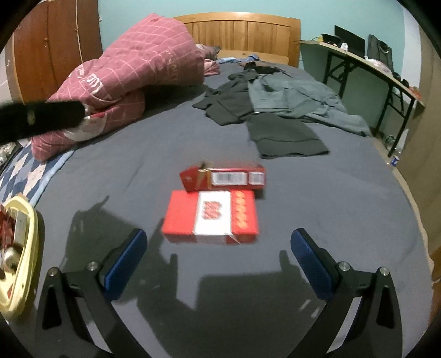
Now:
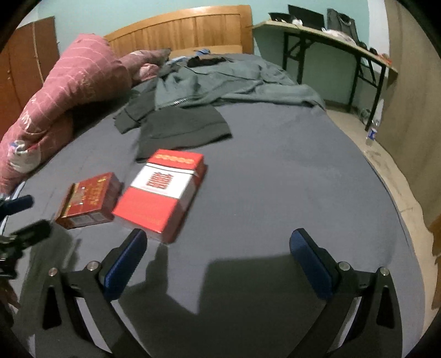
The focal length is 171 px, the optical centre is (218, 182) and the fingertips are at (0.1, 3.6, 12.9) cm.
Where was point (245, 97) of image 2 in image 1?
[322, 119]
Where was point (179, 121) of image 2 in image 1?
[282, 129]
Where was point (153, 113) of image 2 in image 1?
[254, 114]
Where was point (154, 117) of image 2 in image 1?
[257, 119]
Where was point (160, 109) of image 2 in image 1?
[260, 112]
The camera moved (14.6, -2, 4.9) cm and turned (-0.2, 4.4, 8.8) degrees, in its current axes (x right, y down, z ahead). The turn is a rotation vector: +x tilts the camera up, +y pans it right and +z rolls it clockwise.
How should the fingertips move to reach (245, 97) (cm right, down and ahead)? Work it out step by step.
In image 1: (322, 119)
Lens distortion: too large to triangulate
Estimated depth ≈ 29.8 cm
Right of the camera ≈ 5.1 cm
Down from the camera ≈ -16.6 cm
From the fingertips = (right, down, depth) - fingertips = (5.1, -16.6, 29.8) - (0.1, 3.6, 12.9) = (5.0, -20.2, 16.9) cm
Between the fingers? no
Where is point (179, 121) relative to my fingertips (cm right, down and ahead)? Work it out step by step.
In image 1: (282, 129)
Lens distortion: too large to triangulate
Estimated depth ≈ 25.3 cm
Right of the camera ≈ -6.3 cm
Down from the camera ≈ -9.8 cm
From the fingertips = (right, down, depth) - fingertips = (-6.3, -9.8, 25.3) - (0.1, 3.6, 12.9) = (-6.4, -13.4, 12.4) cm
Between the fingers? no
